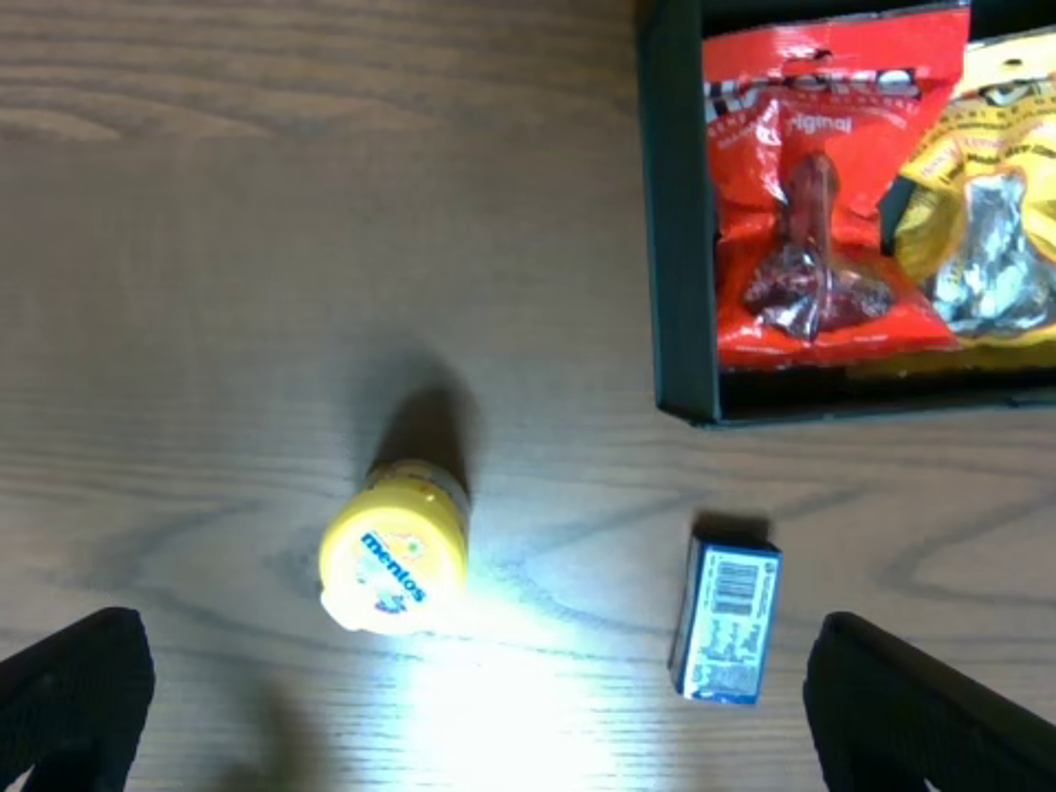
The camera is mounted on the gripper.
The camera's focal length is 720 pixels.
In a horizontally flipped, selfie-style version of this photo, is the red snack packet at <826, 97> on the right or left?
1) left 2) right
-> 1) left
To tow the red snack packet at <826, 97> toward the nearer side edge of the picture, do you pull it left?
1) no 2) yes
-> 1) no
